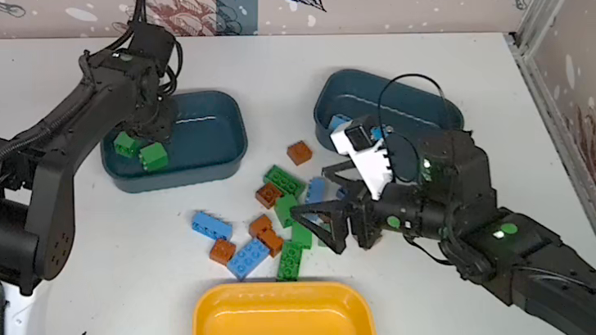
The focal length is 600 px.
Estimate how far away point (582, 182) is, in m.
1.084
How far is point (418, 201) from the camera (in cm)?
68.0
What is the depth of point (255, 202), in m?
0.997
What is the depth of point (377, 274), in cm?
92.5
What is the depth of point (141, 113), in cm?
83.4
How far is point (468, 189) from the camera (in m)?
0.613
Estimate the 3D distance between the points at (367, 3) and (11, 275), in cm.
91.4
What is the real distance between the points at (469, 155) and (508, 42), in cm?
77.0
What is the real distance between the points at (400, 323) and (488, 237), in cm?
33.9
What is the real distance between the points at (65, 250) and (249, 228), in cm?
41.2
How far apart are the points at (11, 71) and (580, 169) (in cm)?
111.6
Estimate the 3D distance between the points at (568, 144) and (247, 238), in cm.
66.6
